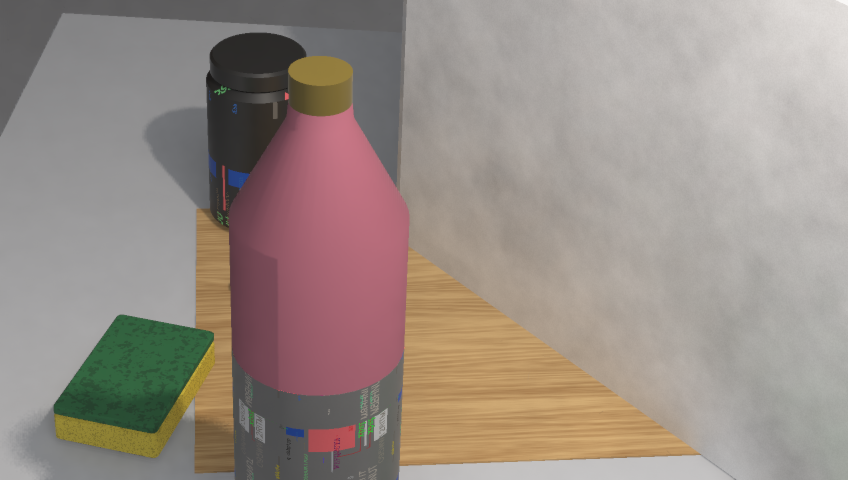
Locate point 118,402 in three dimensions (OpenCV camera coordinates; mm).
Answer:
(-183, 97, 1064)

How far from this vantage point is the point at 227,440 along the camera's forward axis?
1078mm

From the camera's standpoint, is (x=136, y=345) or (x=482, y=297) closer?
(x=136, y=345)

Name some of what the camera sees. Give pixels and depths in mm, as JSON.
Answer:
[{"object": "bottle", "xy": [318, 294], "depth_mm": 837}]

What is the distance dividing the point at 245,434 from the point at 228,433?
0.181 metres

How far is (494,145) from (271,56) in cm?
17.9

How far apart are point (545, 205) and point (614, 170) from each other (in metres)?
0.076

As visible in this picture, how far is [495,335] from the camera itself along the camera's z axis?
1180 mm

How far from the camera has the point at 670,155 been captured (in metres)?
1.019

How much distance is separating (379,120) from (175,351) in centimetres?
37.4

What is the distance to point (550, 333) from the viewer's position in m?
1.166

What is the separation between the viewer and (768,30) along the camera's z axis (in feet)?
3.048

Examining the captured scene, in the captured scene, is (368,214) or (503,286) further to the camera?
(503,286)

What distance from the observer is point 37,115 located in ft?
4.615

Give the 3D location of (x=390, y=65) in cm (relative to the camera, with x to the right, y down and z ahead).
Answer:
(-2.8, -14.8, 150.2)

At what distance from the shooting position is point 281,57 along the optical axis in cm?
122.0

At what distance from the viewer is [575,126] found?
107.8cm

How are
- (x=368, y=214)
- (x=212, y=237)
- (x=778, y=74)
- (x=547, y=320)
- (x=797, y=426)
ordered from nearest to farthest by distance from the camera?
1. (x=368, y=214)
2. (x=778, y=74)
3. (x=797, y=426)
4. (x=547, y=320)
5. (x=212, y=237)
